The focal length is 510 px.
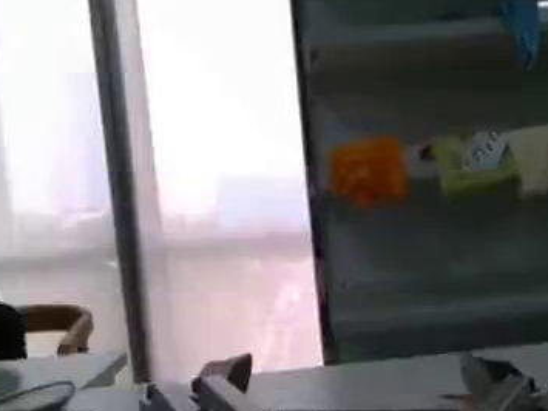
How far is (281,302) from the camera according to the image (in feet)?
5.940

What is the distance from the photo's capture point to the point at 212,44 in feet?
6.108

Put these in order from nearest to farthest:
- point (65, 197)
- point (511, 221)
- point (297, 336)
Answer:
point (511, 221) → point (297, 336) → point (65, 197)

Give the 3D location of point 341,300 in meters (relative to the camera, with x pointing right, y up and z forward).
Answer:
(0.193, -0.268, 1.411)

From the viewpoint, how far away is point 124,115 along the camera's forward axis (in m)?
1.912

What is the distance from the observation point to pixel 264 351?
1.818m

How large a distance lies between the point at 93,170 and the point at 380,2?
3.823 feet

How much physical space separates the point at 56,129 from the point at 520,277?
5.490ft

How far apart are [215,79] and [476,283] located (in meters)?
1.123

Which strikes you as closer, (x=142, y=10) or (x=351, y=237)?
(x=351, y=237)

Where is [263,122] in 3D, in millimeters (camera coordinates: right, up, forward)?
(-32, 287, 1825)

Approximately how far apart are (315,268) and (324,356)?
27.6 cm

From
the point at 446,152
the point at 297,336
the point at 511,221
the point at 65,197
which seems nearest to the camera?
the point at 446,152

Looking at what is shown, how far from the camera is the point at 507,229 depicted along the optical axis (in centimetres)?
154.7

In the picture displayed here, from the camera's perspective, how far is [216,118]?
1857 millimetres

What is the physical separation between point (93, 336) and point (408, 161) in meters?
1.362

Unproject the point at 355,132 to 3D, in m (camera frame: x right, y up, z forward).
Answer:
(0.264, 0.232, 1.624)

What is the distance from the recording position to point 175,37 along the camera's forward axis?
1.890 meters

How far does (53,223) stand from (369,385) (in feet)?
5.401

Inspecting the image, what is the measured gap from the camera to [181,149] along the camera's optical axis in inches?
74.10

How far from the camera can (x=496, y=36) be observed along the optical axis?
4.157 ft

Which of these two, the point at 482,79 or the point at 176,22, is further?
the point at 176,22

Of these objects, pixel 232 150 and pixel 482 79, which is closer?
pixel 482 79
